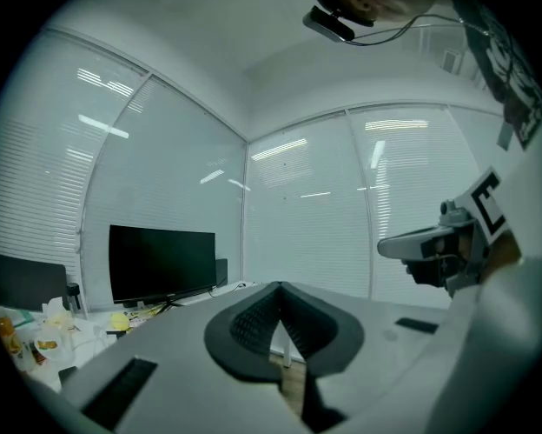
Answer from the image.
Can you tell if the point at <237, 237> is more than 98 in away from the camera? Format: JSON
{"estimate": false}
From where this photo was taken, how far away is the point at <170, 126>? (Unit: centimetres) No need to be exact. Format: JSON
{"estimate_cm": 74}
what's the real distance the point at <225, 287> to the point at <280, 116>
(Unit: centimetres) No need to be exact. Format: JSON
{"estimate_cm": 193}
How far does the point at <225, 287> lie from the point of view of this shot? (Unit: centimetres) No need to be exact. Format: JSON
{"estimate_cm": 103}
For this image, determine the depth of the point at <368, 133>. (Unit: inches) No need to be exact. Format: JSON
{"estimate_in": 34}
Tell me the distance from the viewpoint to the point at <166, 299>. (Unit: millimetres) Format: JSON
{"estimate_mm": 601}
